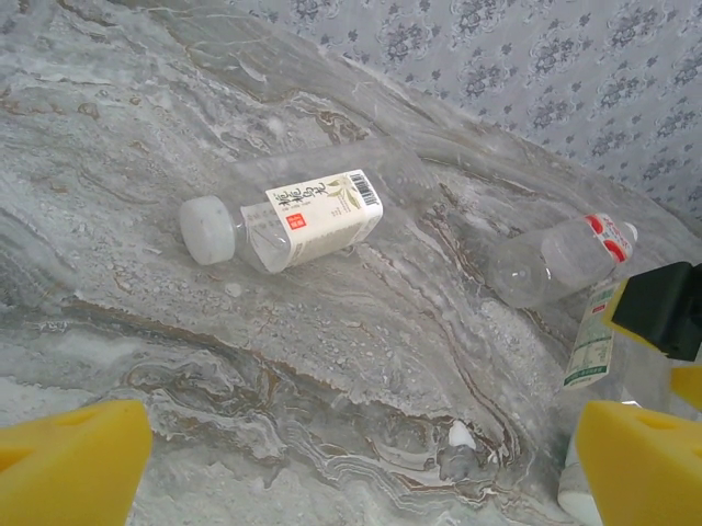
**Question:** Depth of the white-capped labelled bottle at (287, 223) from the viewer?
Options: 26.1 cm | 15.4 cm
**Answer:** 26.1 cm

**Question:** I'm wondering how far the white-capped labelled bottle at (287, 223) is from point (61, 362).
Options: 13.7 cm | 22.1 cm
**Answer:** 13.7 cm

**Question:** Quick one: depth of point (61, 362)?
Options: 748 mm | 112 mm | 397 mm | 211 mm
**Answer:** 211 mm

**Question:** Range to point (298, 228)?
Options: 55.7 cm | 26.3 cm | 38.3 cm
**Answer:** 26.3 cm

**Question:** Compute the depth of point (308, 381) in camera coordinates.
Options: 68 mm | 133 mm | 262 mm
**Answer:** 262 mm

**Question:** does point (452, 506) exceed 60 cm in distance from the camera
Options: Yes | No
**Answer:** No

